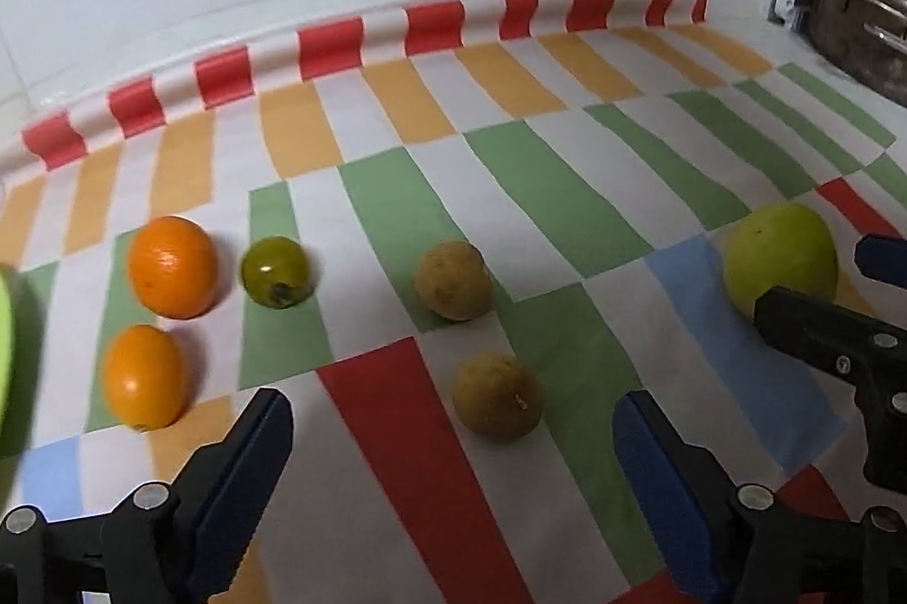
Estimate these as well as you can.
[request] right or left: where does the small brown round fruit @ (496, 392) have to go to get to the yellow-green fruit @ (783, 244)?
(A) right (B) left
[reply] (A) right
[request] On screen, must the small brown round fruit @ (496, 392) move down or up to reach the yellow-green fruit @ (783, 244)?
(A) down (B) up
[reply] (B) up
[request] Is the gripper opening of 1.4 centimetres wide enough to fit around the small brown round fruit @ (496, 392)?
(A) No (B) Yes
[reply] (A) No
